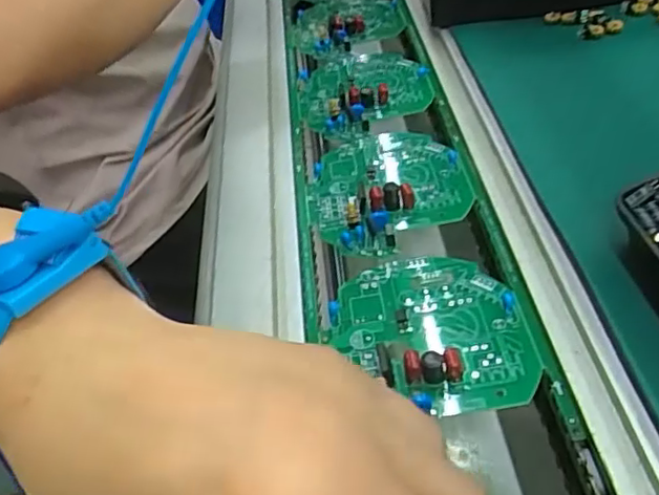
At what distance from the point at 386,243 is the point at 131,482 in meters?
0.190

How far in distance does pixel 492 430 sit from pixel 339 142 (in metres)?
0.187

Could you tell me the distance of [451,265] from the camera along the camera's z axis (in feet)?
0.944

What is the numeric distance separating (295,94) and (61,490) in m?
0.324

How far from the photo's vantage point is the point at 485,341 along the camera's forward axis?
0.849 feet

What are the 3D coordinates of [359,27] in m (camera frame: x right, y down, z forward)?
(0.022, -0.160, 0.468)

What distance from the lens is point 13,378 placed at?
0.532ft

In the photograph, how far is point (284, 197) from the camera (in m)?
0.427

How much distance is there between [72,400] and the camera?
157 millimetres

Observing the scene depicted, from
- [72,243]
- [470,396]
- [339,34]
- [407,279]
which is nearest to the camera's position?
[72,243]

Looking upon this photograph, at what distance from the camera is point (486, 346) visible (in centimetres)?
25.6

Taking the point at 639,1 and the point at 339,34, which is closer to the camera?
the point at 639,1

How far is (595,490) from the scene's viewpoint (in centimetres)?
21.2

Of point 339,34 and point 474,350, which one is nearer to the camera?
point 474,350

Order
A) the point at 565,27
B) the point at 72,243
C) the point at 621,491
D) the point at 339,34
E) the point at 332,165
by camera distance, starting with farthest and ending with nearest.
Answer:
the point at 339,34 → the point at 565,27 → the point at 332,165 → the point at 621,491 → the point at 72,243

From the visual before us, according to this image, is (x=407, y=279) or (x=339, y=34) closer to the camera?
(x=407, y=279)

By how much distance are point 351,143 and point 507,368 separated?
0.174 m

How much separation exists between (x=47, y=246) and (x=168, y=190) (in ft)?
1.502

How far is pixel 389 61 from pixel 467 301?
0.715 ft

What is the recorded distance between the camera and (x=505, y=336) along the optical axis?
257mm

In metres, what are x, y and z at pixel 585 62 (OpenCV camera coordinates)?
(0.149, -0.108, 0.376)

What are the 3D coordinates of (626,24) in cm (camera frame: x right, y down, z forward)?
(18.1, -13.6, 39.1)

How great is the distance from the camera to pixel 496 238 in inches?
11.71
